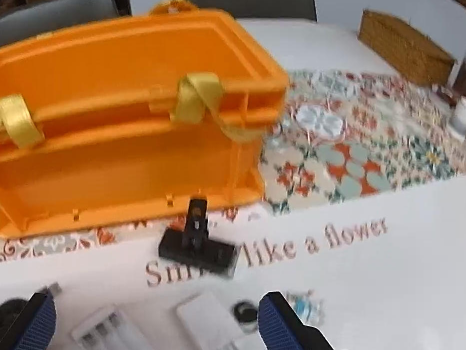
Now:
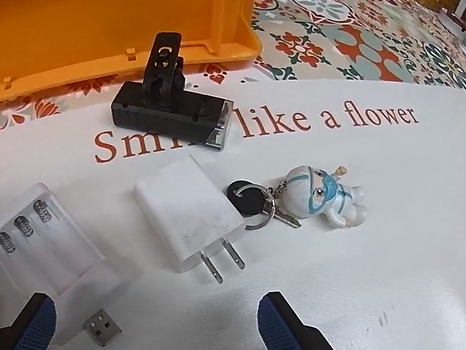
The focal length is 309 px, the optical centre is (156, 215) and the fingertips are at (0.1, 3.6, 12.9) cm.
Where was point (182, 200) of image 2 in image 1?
[206, 320]
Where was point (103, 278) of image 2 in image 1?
out of view
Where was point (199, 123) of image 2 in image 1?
[217, 263]
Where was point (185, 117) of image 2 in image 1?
[208, 259]
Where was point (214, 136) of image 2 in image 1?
[227, 272]
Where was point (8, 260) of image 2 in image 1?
out of view
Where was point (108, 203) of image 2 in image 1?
[157, 316]
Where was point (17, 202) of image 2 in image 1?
[96, 313]
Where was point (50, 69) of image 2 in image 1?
[108, 206]
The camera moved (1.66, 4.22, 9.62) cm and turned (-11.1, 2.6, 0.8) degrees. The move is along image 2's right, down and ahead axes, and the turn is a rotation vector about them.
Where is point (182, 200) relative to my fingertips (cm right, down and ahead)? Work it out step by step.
In image 1: (206, 320)
Lens distortion: too large to triangulate
Depth ≈ 14.3 cm
Right of the camera = (x − centre x) × depth ÷ focal length = (182 − 156) × 14.3 ÷ 309 = 1.2 cm
Down from the camera = (y − centre y) × depth ÷ focal length = (200 − 215) × 14.3 ÷ 309 = -0.7 cm
From the fingertips = (right, down, depth) − fingertips = (1.2, -0.7, 14.3) − (0.1, 3.6, 12.9) = (1.1, -4.3, 1.4) cm
Would closing now pinch that exact spot? no
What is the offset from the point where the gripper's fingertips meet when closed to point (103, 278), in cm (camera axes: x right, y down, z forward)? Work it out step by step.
In image 1: out of view, so can't triangulate
Depth ≈ 13.7 cm
Right of the camera = (x − centre x) × depth ÷ focal length = (103 − 156) × 13.7 ÷ 309 = -2.3 cm
Down from the camera = (y − centre y) × depth ÷ focal length = (278 − 215) × 13.7 ÷ 309 = 2.8 cm
From the fingertips = (right, down, depth) − fingertips = (-2.3, 2.8, 13.7) − (0.1, 3.6, 12.9) = (-2.4, -0.8, 0.8) cm
Would closing now pinch that exact spot? maybe
